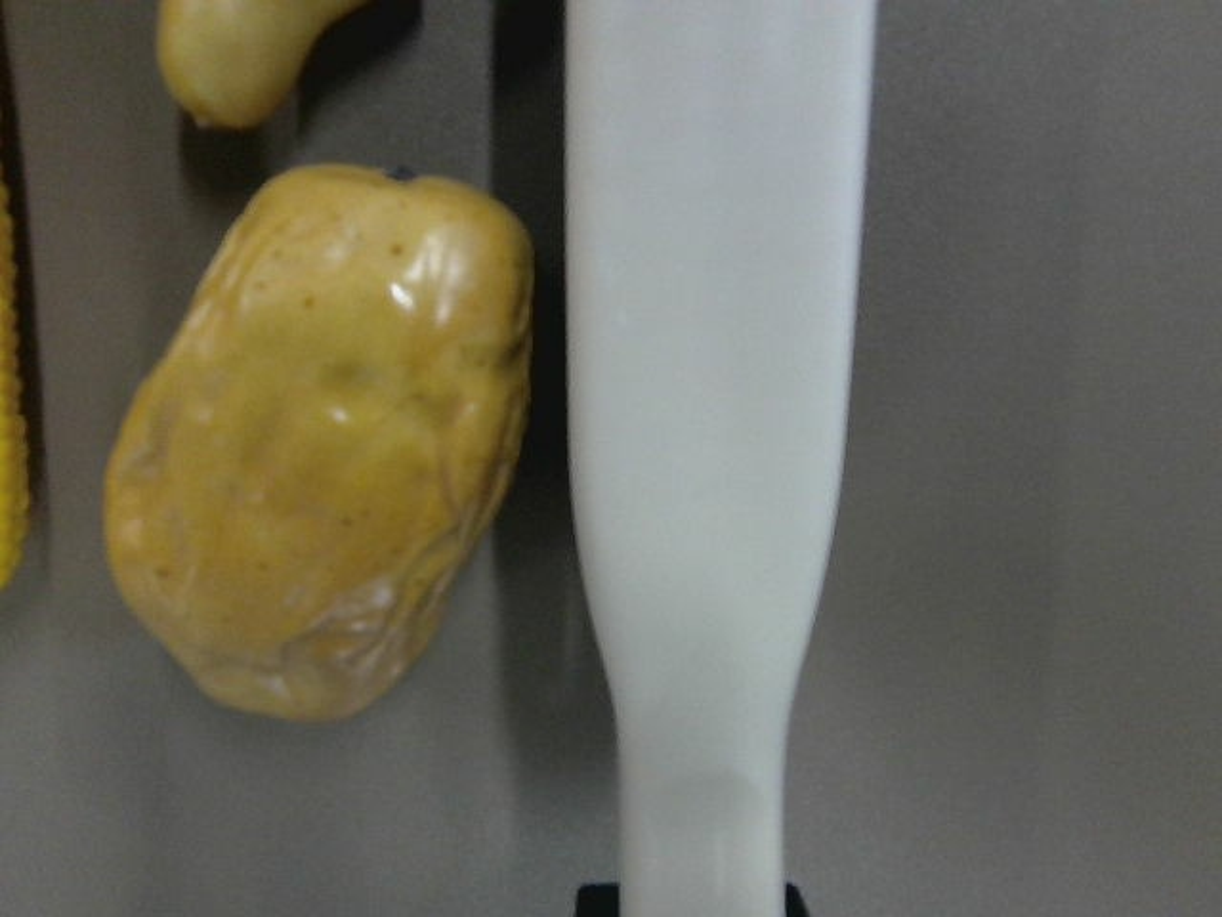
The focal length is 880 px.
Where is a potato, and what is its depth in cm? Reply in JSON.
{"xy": [325, 438], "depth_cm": 12.1}
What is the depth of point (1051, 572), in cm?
18.5
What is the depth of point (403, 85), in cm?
15.8
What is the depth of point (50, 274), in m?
0.163
